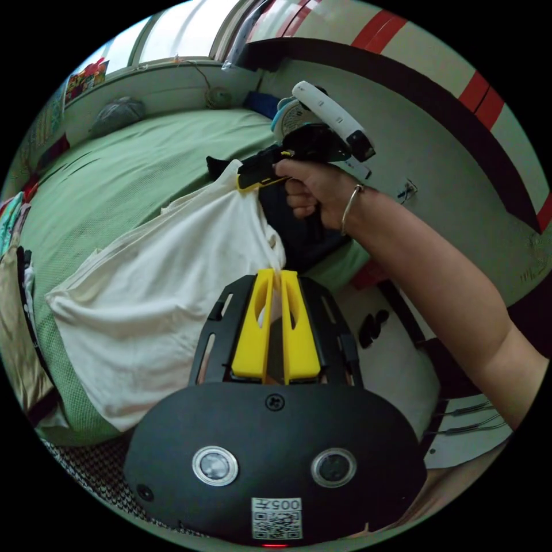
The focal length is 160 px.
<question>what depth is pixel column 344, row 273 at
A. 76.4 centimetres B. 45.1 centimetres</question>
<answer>B. 45.1 centimetres</answer>
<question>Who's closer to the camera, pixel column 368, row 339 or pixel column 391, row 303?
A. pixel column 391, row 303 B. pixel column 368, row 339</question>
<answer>B. pixel column 368, row 339</answer>
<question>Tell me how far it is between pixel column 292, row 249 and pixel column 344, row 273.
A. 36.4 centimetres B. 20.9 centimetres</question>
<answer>B. 20.9 centimetres</answer>
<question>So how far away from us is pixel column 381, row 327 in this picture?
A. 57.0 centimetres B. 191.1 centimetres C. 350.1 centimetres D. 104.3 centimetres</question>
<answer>D. 104.3 centimetres</answer>
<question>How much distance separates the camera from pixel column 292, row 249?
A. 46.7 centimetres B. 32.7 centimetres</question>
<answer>B. 32.7 centimetres</answer>
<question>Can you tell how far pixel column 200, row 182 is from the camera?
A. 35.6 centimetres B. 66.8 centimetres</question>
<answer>A. 35.6 centimetres</answer>
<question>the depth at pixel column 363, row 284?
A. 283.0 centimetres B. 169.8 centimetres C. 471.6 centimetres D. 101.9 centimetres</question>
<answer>D. 101.9 centimetres</answer>
